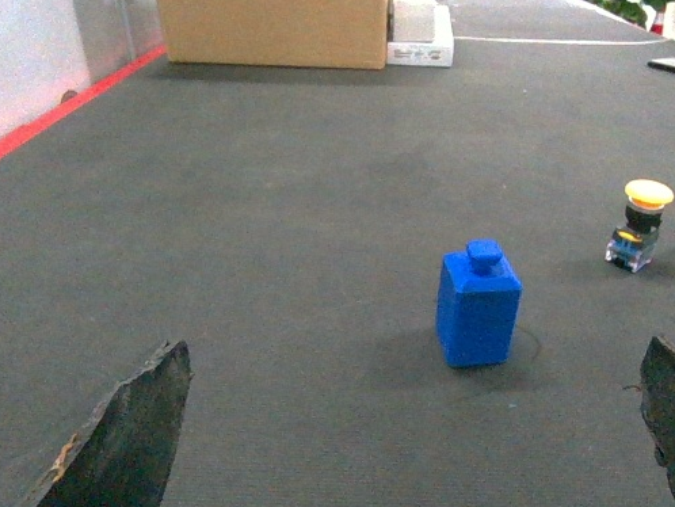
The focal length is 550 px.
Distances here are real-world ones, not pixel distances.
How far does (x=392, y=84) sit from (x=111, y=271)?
691mm

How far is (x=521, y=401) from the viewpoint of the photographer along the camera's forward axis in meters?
0.373

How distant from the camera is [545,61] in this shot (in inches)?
46.90

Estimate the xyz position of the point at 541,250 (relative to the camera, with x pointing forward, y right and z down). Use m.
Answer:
(0.530, 0.201, -0.003)

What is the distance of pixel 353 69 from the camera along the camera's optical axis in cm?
112.1

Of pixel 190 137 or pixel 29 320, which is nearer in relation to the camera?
pixel 29 320

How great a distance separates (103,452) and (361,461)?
0.287m

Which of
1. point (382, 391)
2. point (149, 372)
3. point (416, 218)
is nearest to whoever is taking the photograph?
point (149, 372)

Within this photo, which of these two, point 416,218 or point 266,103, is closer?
point 416,218

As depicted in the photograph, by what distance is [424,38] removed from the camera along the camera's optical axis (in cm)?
113.2

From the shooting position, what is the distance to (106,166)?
72.7cm

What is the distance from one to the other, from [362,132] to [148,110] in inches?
14.34

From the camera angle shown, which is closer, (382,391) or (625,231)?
(382,391)

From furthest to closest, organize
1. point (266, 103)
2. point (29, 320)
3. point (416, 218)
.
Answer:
point (266, 103), point (416, 218), point (29, 320)

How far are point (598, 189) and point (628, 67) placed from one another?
0.685m

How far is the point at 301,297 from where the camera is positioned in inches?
18.89

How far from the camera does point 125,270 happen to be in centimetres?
51.9

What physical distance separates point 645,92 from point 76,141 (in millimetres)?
986

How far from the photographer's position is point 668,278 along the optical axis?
48.5cm

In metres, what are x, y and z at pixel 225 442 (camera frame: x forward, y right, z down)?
(0.356, -0.071, 0.121)

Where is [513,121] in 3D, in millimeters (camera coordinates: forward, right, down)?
(864, 282, -213)

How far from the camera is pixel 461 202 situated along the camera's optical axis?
623 mm

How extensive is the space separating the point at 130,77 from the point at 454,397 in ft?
3.107
